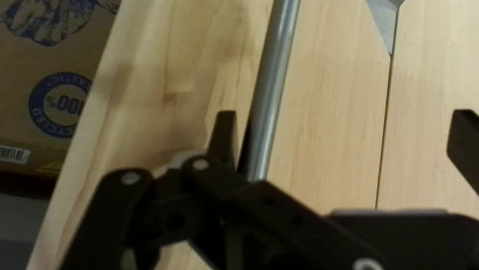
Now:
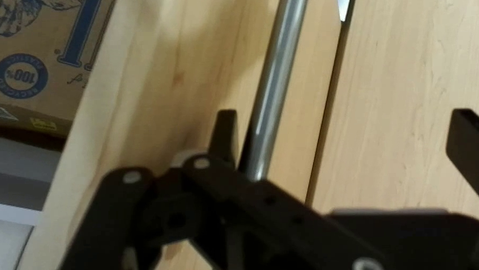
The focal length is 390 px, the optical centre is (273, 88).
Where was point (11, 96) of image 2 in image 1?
[53, 135]
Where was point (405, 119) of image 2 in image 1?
[431, 152]
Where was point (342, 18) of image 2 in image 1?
[388, 50]
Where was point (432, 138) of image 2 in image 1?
[447, 170]
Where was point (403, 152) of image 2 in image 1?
[431, 185]
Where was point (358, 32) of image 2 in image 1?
[397, 65]
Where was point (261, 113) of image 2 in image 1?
moved
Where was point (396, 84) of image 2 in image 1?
[423, 118]
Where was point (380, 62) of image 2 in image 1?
[413, 96]
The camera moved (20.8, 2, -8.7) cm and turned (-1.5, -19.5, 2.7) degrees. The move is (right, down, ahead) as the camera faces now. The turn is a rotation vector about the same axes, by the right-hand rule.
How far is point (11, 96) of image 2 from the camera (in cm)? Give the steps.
Same point in image 1: (53, 135)
Lens distortion: small
Corrected for the turn = (53, 135) rotated by (1.5, 19.5, -2.7) degrees = (207, 126)
Shift in x = 207 - 11 = 196 px
Pixels from centre = 207 - 273 = -66 px
Depth = (focal length * move right - pixels from centre * move ahead) / shift = (390 * 20.8 - (-66) * (-8.7)) / 196 = (8112 - 574.2) / 196 = 7537.8 / 196 = 38.5 cm
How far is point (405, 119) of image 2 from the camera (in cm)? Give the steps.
Same point in image 1: (431, 152)
Lens distortion: small
Corrected for the turn = (431, 152) rotated by (1.5, 19.5, -2.7) degrees = (621, 143)
Shift in x = 621 - 405 = 216 px
Pixels from centre = 621 - 273 = 348 px
Depth = (focal length * move right - pixels from centre * move ahead) / shift = (390 * 20.8 - 348 * (-8.7)) / 216 = (8112 - (-3027.6)) / 216 = 11139.6 / 216 = 51.6 cm
